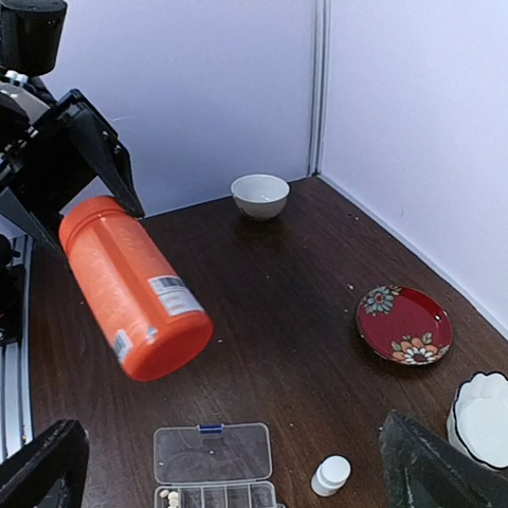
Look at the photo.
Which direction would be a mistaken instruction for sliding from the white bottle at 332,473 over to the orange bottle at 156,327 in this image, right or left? right
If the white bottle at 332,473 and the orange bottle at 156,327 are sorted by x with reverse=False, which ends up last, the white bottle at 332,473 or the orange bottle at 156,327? the white bottle
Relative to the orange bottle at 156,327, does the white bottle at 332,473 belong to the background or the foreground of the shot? the background
